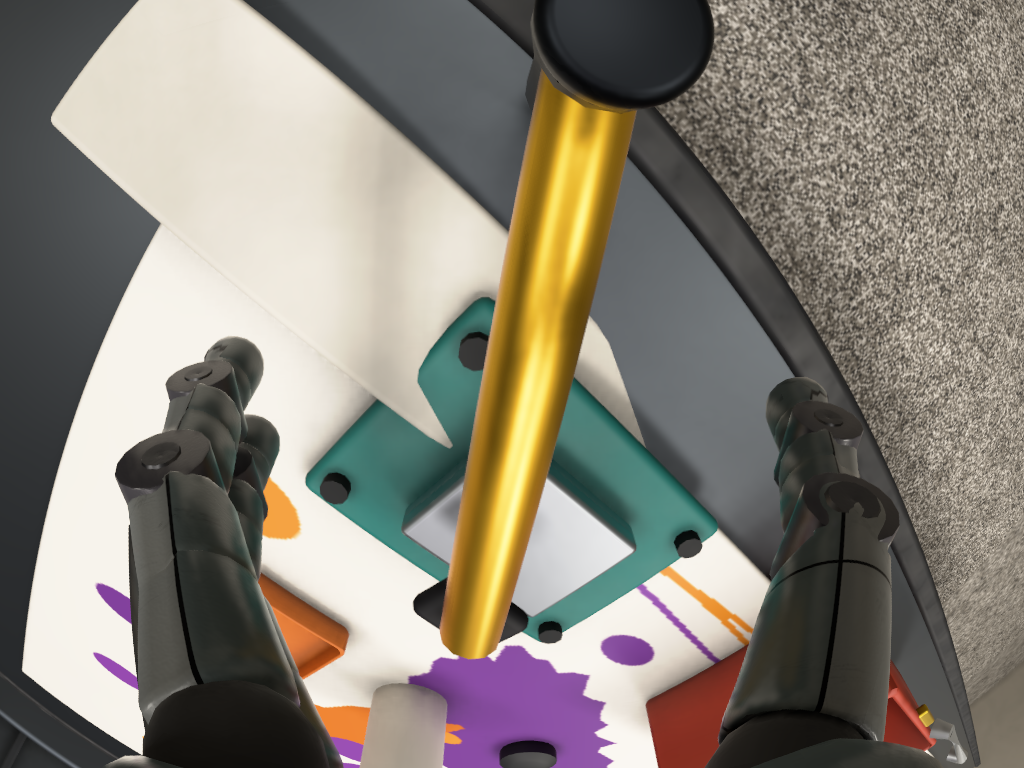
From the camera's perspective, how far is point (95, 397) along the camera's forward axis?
25.5 cm

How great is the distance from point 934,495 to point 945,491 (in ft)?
0.189

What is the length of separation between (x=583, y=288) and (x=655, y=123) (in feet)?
0.435

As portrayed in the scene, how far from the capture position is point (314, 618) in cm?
32.0

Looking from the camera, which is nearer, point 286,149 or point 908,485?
point 286,149

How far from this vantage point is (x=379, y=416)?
0.808ft

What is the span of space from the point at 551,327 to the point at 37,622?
2.300ft

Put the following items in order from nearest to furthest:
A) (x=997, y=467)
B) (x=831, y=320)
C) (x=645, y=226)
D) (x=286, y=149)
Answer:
(x=286, y=149) → (x=645, y=226) → (x=831, y=320) → (x=997, y=467)

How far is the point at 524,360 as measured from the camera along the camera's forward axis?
13.3 cm

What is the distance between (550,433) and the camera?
14.6 centimetres

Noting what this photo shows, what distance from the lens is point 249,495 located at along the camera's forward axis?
0.336ft

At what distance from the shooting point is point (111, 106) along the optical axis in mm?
157

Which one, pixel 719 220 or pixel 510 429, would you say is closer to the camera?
pixel 510 429

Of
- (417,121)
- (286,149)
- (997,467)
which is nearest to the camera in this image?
(286,149)

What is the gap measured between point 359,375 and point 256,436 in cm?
10.9

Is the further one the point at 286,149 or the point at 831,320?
the point at 831,320

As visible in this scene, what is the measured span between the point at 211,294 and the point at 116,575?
11.60 inches

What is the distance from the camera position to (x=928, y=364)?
109.0cm

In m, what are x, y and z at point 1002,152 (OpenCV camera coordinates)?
(1.305, -0.616, 0.824)

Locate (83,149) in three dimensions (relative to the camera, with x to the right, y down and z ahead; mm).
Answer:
(-194, -106, 159)

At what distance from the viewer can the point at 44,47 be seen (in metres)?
0.168

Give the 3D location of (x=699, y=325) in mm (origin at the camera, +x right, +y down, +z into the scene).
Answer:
(98, -30, 255)

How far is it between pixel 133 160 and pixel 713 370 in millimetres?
307
